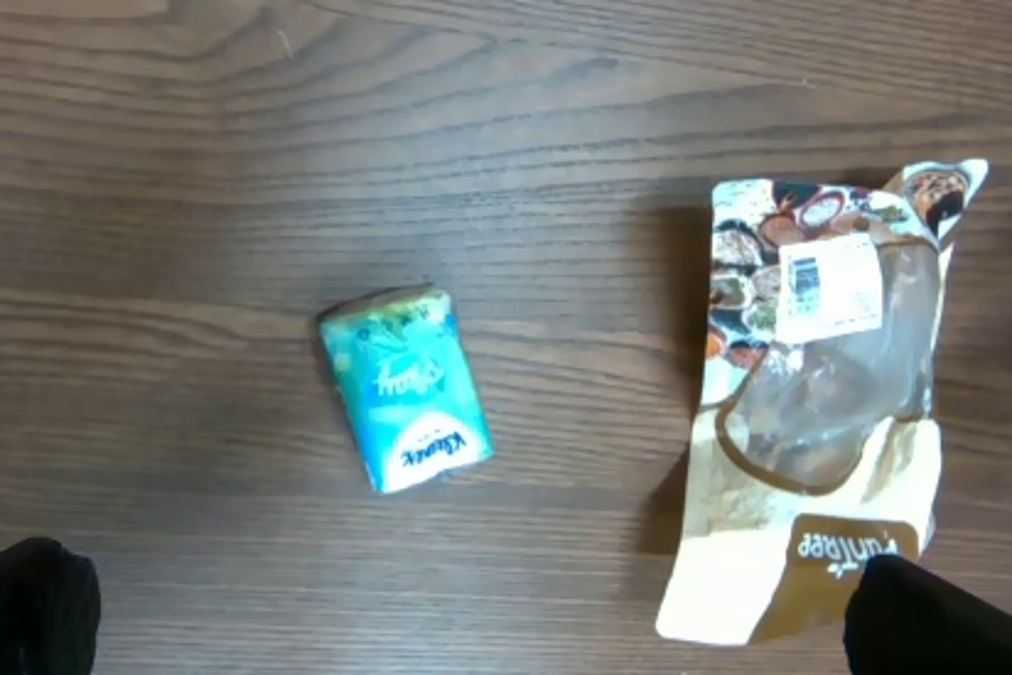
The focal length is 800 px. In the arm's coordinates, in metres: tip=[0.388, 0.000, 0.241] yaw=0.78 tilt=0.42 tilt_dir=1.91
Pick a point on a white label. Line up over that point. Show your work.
White label: pixel (831, 293)
Where the gripper would land: (357, 352)
Gap right in the image ≈ 0.184 m
Gap up in the image ≈ 0.025 m
Image right, in the arm's axes = (cos(yaw), sin(yaw)) = (cos(0.78), sin(0.78)) = (0.711, 0.703)
Image up, in the arm's axes = (-sin(yaw), cos(yaw)) = (-0.703, 0.711)
Move = gap right × image right + gap up × image up = 0.184 × (0.711, 0.703) + 0.025 × (-0.703, 0.711) = (0.113, 0.147) m
New position = tip + move = (0.388, 0.000) + (0.113, 0.147) = (0.501, 0.147) m
Length of the move = √(0.113² + 0.147²) = 0.185 m
Lined up before the move (within 0.02 m)? 0.185 ≥ 0.02, so no
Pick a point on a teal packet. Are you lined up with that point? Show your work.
Teal packet: pixel (394, 344)
Where the gripper would land: (357, 352)
Gap right in the image ≈ 0.014 m
Gap up in the image ≈ 0.003 m
Image right, in the arm's axes = (cos(yaw), sin(yaw)) = (cos(0.78), sin(0.78)) = (0.711, 0.703)
Image up, in the arm's axes = (-sin(yaw), cos(yaw)) = (-0.703, 0.711)
Move = gap right × image right + gap up × image up = 0.014 × (0.711, 0.703) + 0.003 × (-0.703, 0.711) = (0.008, 0.012) m
New position = tip + move = (0.388, 0.000) + (0.008, 0.012) = (0.396, 0.012) m
Length of the move = √(0.008² + 0.012²) = 0.014 m
Lined up (within 0.02 m)? 0.014 < 0.02, so yes
